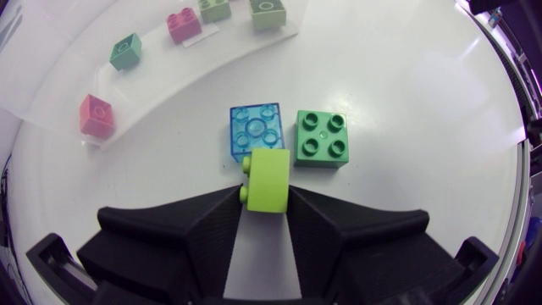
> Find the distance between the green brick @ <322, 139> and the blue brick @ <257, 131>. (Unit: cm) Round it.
approx. 4 cm
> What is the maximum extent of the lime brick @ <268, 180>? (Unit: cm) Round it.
approx. 3 cm
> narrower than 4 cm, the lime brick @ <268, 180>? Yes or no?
yes
